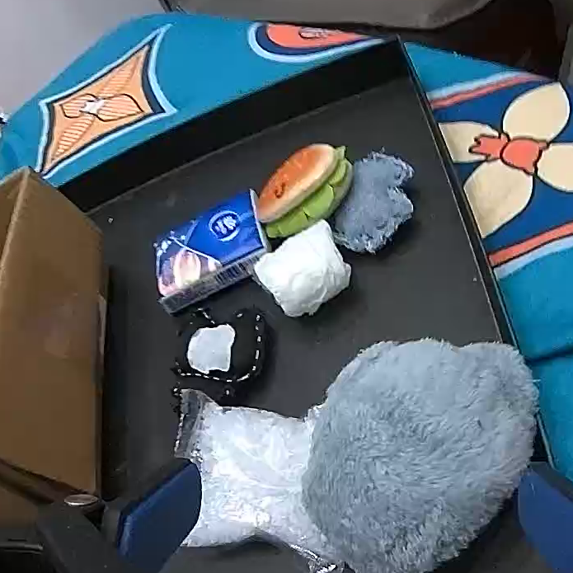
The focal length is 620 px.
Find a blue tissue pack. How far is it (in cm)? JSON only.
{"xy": [206, 255], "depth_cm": 32.3}
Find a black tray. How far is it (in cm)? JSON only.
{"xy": [430, 284], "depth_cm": 29.2}
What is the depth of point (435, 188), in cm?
32.2
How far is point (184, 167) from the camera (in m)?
0.41
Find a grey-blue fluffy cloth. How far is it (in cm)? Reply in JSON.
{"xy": [421, 444], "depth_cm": 18.2}
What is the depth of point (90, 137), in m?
0.51
